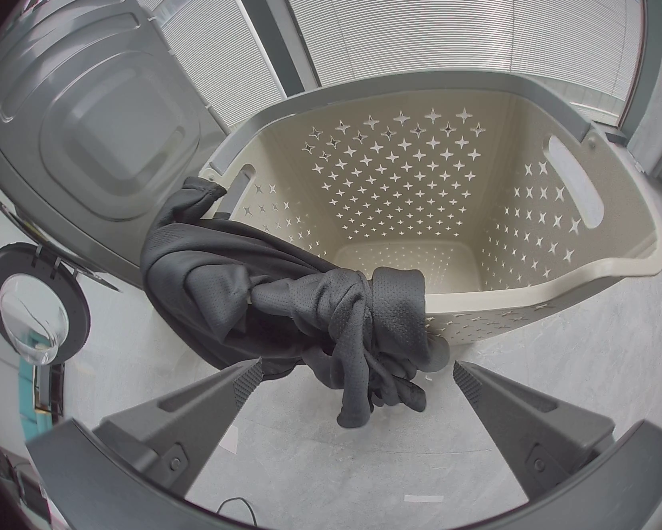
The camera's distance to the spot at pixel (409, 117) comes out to 0.216 meters.
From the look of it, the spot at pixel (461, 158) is 0.242 meters from the camera.
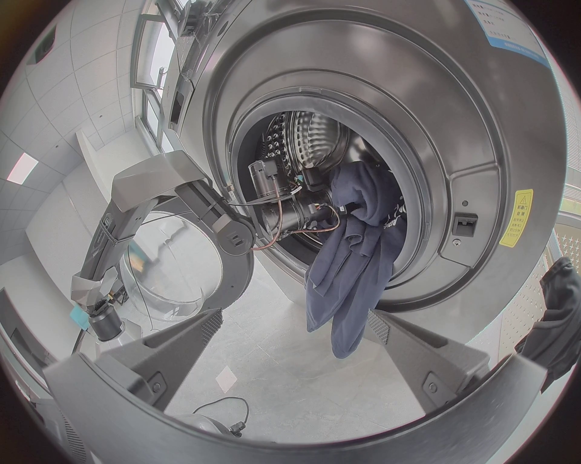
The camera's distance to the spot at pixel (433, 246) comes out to 0.127 meters.
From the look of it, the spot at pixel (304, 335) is 0.516 meters from the camera.
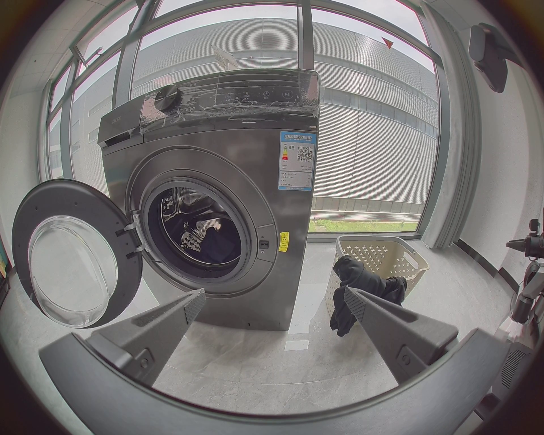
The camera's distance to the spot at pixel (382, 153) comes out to 0.967 meters.
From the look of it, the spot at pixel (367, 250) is 0.631 meters from the camera.
